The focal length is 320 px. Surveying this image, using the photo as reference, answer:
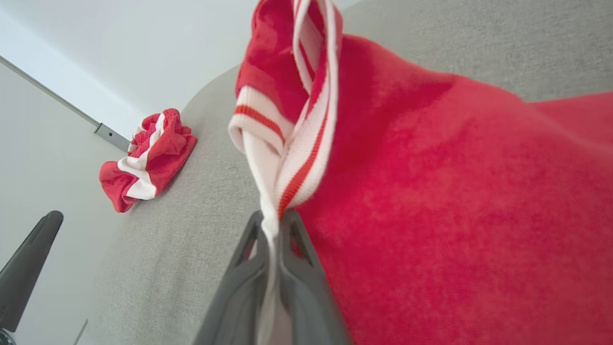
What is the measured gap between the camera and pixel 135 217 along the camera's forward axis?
17.91 inches

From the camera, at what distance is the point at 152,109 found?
3.629 ft

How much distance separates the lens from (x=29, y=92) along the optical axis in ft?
3.13

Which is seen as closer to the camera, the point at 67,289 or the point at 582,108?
the point at 582,108

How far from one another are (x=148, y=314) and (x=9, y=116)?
1.01 m

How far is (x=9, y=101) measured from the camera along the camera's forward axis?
0.91m

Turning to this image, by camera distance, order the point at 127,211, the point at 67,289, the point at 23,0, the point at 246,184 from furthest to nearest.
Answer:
the point at 67,289 → the point at 23,0 → the point at 127,211 → the point at 246,184

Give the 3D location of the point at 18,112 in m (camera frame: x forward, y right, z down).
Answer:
(0.923, -0.899, -0.191)

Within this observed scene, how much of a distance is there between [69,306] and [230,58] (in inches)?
37.65

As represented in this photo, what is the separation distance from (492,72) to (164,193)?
386 mm

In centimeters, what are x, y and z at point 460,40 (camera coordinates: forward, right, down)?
(22.7, 10.3, -8.8)

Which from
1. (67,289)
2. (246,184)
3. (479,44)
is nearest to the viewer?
(479,44)

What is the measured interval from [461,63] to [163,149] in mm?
342

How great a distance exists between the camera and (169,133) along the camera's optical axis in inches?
16.09

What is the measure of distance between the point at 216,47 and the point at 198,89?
0.624ft

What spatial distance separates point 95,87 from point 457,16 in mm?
1228

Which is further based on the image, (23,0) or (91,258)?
(91,258)

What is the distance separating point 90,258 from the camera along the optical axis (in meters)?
1.00

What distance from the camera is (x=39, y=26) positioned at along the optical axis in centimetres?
92.2

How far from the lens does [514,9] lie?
21.3 centimetres

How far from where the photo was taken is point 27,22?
0.92 metres

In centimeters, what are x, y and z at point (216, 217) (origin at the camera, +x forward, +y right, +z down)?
(29.9, -8.9, 4.4)

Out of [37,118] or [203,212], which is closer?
[203,212]
